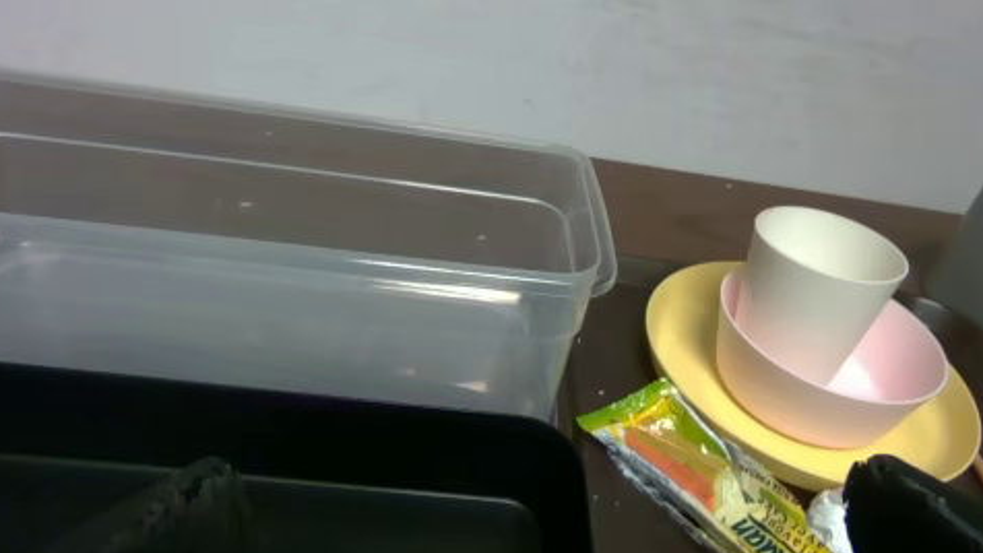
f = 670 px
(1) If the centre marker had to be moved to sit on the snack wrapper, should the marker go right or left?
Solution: Right
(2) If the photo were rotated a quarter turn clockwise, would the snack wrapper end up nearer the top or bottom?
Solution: Bottom
